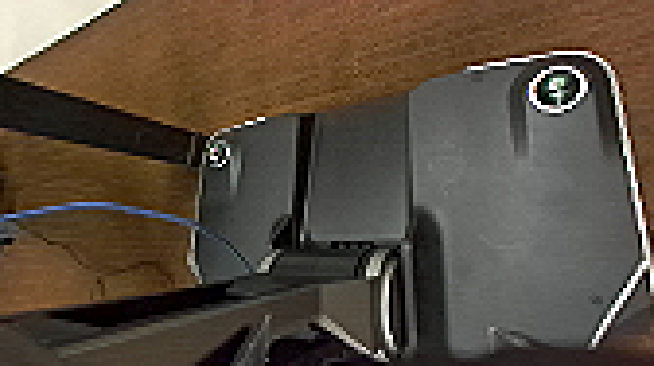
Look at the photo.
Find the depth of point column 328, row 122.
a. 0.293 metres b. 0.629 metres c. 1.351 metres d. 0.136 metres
b. 0.629 metres
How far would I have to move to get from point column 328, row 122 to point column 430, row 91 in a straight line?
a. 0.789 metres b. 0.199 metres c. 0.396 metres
b. 0.199 metres
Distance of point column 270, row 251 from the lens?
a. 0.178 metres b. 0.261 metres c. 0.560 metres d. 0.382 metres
c. 0.560 metres
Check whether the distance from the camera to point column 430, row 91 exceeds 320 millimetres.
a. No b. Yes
b. Yes
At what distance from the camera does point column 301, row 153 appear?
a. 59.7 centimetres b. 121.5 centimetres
a. 59.7 centimetres
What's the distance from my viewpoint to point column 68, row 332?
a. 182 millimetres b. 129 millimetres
a. 182 millimetres
